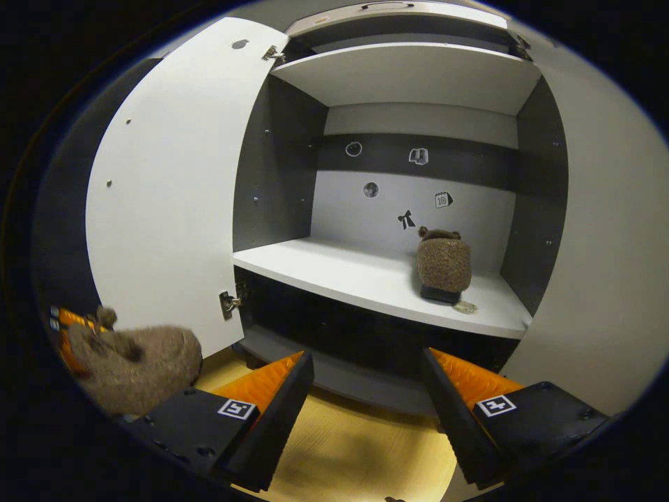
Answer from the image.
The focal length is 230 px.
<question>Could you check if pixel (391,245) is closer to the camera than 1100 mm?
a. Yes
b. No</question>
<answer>a</answer>
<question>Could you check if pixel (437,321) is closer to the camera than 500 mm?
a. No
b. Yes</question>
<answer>b</answer>
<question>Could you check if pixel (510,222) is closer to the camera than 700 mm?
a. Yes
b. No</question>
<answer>a</answer>
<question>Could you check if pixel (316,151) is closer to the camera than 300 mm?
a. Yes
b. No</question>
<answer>b</answer>
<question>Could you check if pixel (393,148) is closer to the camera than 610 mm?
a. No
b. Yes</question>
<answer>b</answer>
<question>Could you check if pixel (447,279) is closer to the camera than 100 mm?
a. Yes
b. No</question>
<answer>b</answer>
